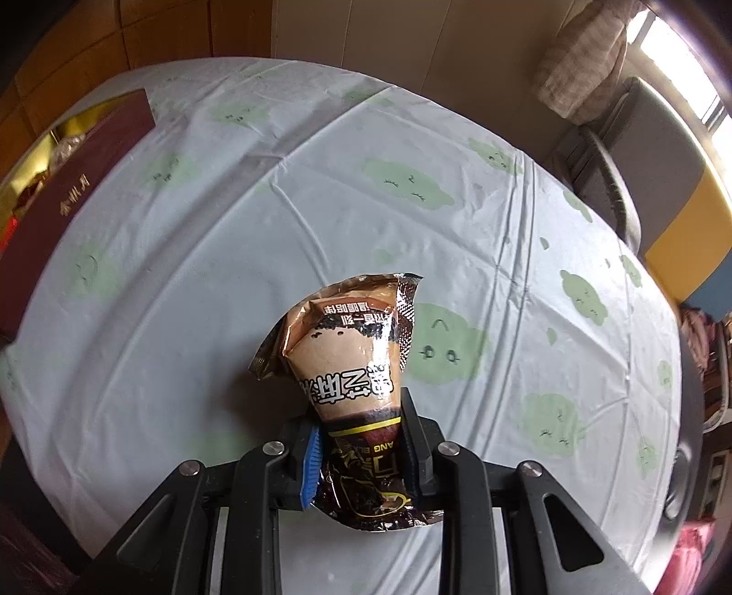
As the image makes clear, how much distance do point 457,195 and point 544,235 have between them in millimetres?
90

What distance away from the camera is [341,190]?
0.175m

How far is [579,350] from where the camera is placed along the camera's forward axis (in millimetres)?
167

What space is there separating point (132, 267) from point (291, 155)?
0.450 ft

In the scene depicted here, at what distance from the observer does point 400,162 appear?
0.197 m

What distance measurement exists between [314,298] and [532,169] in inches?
11.95

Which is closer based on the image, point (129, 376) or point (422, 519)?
point (422, 519)

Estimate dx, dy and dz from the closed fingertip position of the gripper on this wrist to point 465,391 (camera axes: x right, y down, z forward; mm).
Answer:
(56, 2, 11)

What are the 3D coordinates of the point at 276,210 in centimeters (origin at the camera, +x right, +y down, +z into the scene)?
(-5.2, -6.8, 16.0)

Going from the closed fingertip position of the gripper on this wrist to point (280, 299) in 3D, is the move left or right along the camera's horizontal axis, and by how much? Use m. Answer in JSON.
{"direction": "left", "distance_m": 0.042}

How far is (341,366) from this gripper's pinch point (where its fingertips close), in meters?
0.043

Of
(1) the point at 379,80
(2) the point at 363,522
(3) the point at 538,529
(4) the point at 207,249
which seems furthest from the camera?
(1) the point at 379,80

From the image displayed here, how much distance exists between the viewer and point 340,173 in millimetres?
181

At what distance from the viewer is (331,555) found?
0.316 feet

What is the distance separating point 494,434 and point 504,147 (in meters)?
0.300

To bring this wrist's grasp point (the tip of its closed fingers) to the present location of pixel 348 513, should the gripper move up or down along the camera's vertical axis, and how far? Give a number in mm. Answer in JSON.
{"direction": "down", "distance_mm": 34}

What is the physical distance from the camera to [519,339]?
6.26 inches

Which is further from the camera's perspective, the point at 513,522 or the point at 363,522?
the point at 363,522

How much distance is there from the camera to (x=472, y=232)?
0.183 m

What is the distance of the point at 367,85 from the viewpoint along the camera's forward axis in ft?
0.843

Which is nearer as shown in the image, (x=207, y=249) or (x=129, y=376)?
(x=129, y=376)

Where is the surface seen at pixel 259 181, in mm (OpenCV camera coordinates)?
(-68, -94, 167)

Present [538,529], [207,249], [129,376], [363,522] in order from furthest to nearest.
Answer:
[207,249], [129,376], [363,522], [538,529]

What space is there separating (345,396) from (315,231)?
106 mm

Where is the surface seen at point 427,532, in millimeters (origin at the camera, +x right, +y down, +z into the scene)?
(34, 106, 107)

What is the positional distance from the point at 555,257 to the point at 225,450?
270mm

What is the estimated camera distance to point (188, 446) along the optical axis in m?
0.104
